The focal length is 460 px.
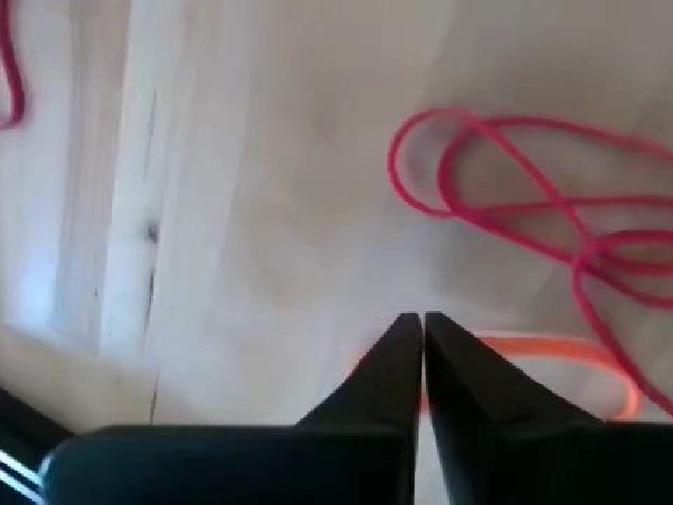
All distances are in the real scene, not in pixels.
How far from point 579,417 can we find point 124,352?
6.62 inches

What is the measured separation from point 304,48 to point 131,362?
0.440ft

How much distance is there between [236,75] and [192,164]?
3.1 cm

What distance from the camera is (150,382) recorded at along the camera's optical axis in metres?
0.180

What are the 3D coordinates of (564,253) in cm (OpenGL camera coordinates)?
(5.4, 0.0, -10.2)

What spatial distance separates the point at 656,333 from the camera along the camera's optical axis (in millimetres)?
99

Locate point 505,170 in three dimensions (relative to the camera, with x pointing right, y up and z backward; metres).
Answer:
(0.040, 0.019, -0.103)

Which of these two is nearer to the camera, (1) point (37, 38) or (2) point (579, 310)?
(2) point (579, 310)

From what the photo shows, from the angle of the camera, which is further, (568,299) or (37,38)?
(37,38)

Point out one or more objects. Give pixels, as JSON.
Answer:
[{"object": "red rubber band", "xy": [592, 211]}, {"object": "orange rubber band", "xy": [571, 352]}]

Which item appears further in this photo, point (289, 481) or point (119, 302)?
point (119, 302)

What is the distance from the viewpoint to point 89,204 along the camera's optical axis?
0.163 metres

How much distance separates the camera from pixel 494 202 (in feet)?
0.347

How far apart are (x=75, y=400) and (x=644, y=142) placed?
22.8 cm

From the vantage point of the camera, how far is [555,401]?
0.061m

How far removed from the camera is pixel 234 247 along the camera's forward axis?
14.3 centimetres

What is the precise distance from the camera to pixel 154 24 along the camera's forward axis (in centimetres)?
13.0

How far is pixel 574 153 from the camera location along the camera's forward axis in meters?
0.096
